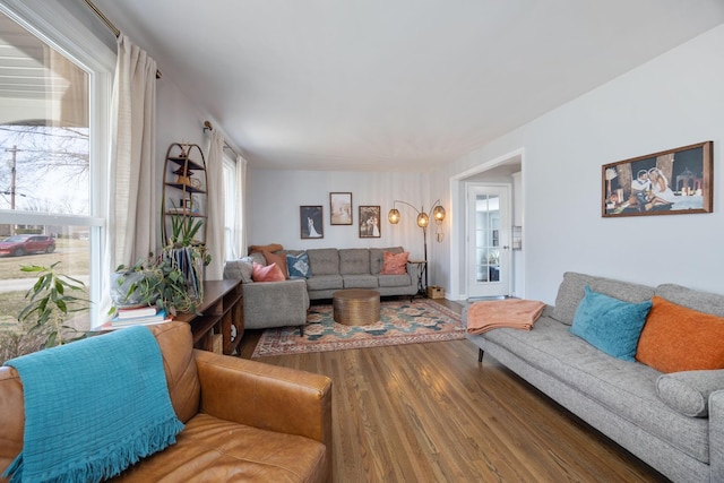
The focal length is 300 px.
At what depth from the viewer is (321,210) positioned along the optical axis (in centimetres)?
570

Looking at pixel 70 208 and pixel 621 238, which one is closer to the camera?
pixel 70 208

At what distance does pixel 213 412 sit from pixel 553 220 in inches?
127

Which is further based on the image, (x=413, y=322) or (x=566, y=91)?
(x=413, y=322)

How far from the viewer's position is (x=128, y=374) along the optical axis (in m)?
1.01

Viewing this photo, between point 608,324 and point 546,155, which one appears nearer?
point 608,324

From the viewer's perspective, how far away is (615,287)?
2162 mm

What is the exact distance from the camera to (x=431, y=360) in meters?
2.76

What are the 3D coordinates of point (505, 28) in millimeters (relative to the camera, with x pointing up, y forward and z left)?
(1263, 1756, -850)

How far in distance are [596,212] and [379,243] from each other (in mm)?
3769

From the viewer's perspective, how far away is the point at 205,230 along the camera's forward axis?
3.01m

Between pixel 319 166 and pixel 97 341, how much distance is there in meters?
4.63

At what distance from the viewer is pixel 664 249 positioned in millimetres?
2066

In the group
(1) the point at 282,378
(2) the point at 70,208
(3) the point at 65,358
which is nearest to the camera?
(3) the point at 65,358

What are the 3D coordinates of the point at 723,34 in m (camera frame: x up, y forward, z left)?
(1.22, 1.74, -2.12)

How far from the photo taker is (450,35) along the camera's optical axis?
5.98ft

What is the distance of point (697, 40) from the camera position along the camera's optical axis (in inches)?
72.9

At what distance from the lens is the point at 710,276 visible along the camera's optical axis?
6.00 feet

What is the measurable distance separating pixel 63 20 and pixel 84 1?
0.43 ft

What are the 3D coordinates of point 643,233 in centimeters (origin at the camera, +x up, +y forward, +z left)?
(6, 220, -209)

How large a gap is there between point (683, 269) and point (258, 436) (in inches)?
107

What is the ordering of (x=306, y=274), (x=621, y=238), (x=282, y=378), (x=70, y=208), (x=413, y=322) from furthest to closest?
(x=306, y=274) > (x=413, y=322) > (x=621, y=238) > (x=70, y=208) > (x=282, y=378)

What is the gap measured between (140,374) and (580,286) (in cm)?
292
